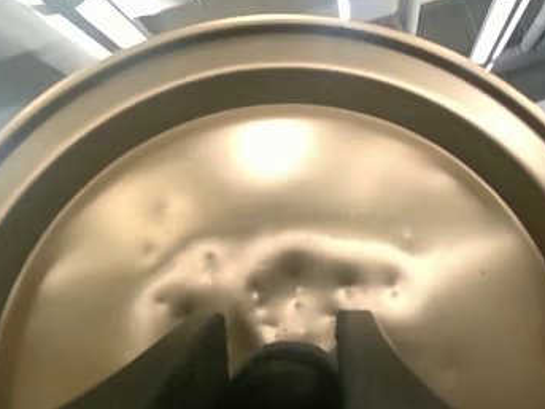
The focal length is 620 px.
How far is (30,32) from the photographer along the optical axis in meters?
2.792

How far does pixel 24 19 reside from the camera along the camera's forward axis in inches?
105.39

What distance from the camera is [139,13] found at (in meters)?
2.851

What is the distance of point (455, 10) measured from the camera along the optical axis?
159.57 inches
